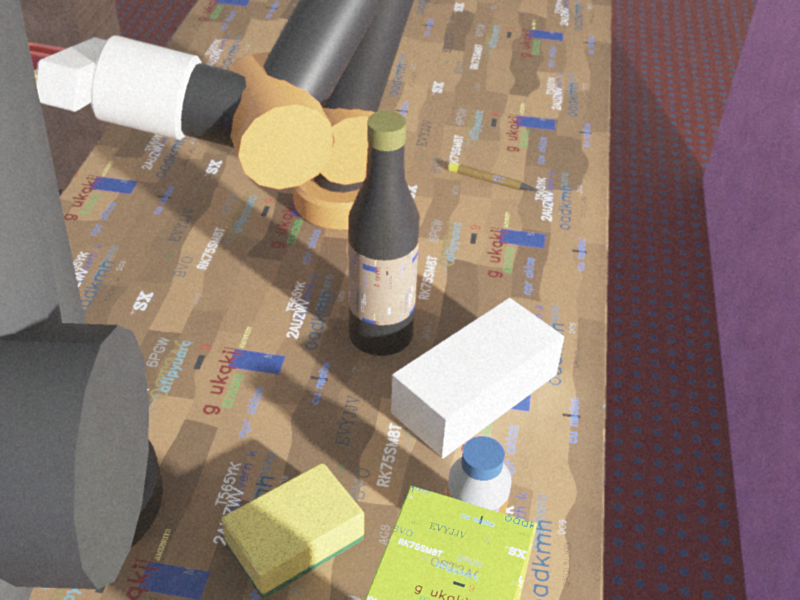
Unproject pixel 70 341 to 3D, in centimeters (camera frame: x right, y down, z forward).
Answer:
(-12.0, 1.5, 35.0)

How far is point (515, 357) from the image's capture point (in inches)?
31.96

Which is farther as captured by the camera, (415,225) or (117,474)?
(415,225)

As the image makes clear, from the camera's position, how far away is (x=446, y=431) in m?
0.77

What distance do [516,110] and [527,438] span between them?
0.51 meters

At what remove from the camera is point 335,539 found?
0.71m

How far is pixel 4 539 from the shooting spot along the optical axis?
0.33 m

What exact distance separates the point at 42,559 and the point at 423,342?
578 mm

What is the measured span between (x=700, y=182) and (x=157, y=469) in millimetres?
1891

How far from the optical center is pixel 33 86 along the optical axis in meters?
0.53

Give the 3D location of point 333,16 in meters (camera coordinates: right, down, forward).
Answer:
(-0.053, -0.228, 0.775)

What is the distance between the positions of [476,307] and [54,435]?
0.63m

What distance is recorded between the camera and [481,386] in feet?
2.58

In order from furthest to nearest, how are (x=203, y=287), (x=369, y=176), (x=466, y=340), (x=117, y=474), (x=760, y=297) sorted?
(x=760, y=297) > (x=203, y=287) > (x=466, y=340) > (x=369, y=176) > (x=117, y=474)

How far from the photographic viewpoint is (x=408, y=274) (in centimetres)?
82.2

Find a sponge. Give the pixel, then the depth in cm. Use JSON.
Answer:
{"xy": [293, 529], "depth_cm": 70.1}

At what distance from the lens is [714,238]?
2.13m

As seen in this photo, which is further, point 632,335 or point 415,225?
point 632,335

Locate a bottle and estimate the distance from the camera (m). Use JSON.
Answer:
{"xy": [383, 244], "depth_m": 0.786}
